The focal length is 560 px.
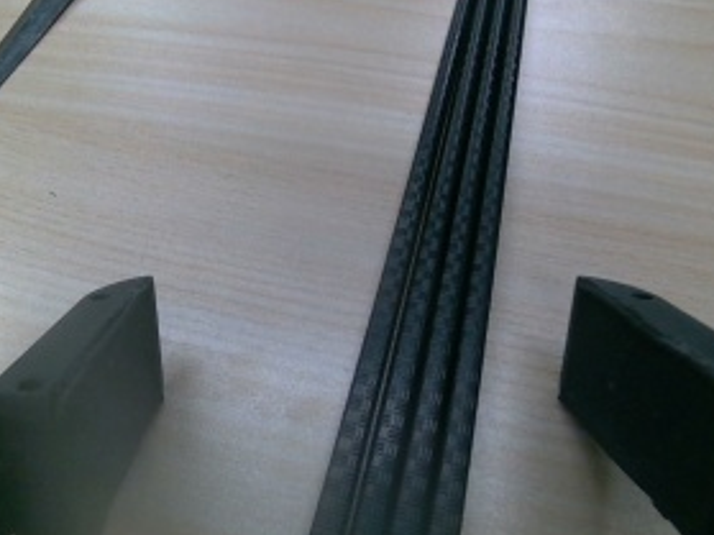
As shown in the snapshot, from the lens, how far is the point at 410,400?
0.342 feet

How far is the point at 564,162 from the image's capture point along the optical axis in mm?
137

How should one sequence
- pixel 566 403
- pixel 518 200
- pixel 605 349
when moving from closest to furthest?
pixel 605 349 < pixel 566 403 < pixel 518 200

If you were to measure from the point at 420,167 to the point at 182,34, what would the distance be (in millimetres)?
79

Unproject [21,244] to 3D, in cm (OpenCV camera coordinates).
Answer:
(-7.4, -0.5, 11.7)

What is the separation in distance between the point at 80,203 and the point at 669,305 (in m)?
0.12

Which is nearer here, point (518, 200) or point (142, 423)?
point (142, 423)

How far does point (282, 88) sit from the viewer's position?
0.14 meters

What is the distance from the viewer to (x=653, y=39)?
0.531ft

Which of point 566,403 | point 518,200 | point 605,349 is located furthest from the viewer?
point 518,200

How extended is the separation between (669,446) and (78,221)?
118 millimetres

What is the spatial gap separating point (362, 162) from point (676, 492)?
91 mm

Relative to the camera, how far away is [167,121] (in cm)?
13.7

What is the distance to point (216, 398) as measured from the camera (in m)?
0.10

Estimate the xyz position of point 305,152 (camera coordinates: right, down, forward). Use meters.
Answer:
(-0.013, -0.028, 0.134)

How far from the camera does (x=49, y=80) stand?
14.2cm

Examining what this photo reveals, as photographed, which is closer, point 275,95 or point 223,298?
point 223,298

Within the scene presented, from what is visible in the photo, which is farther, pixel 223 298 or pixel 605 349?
pixel 223 298

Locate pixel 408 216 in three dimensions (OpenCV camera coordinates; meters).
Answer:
(0.011, -0.011, 0.125)

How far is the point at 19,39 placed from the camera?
150mm

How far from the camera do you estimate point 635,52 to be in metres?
0.16

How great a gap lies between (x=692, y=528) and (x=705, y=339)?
0.074 ft
